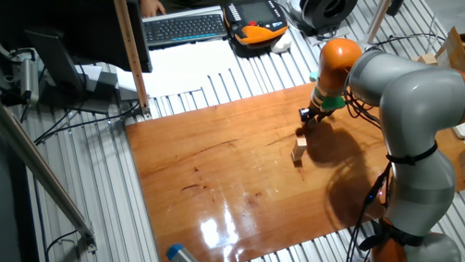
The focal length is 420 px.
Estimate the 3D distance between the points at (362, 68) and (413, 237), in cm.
42.3
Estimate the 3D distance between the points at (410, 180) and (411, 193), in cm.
3.0
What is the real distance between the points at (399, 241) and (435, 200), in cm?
12.1
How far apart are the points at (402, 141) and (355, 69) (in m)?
0.277
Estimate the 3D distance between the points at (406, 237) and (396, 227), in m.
0.031
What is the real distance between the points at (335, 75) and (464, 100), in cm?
42.1
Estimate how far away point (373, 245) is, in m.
1.003
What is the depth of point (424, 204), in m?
0.921
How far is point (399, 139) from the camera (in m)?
0.879
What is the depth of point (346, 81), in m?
1.225
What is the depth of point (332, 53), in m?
1.175
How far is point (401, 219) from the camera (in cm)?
94.9
